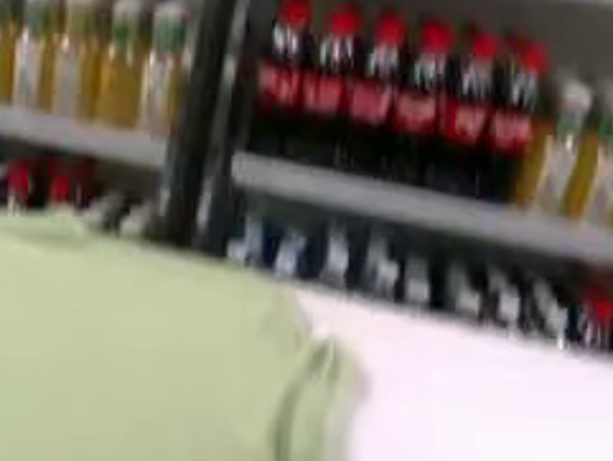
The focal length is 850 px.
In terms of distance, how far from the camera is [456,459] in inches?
14.50

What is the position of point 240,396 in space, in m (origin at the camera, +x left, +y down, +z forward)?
(0.030, 0.074, 0.375)

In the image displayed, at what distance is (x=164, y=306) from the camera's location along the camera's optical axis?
16.99 inches

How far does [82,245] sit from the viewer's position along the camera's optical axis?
472 mm

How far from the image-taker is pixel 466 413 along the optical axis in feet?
1.327

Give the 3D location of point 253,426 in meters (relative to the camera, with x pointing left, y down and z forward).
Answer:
(0.023, 0.083, 0.355)

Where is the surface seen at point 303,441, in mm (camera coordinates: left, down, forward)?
(2, 89, 354)

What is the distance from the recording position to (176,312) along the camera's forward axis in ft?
1.406

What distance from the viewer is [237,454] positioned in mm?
336

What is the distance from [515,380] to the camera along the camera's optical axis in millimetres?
443

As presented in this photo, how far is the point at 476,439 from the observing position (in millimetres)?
386

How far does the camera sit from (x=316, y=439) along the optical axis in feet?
1.174
